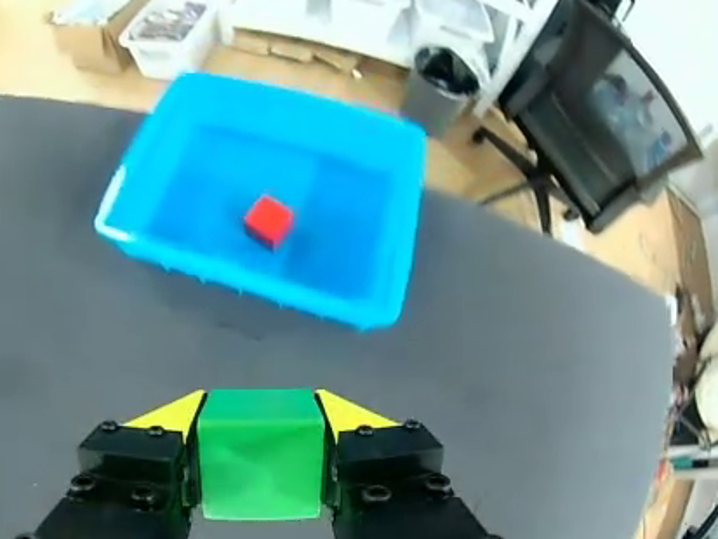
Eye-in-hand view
Camera distance of the green cube located at (258, 458) in centimetres? Answer: 8.6
From this vantage point, how far off is the blue box located at (132, 214) in centimetres? Answer: 25.4
For this photo, is the red cube located at (266, 221) or the surface at (119, 461) closer to the camera? Answer: surface at (119, 461)
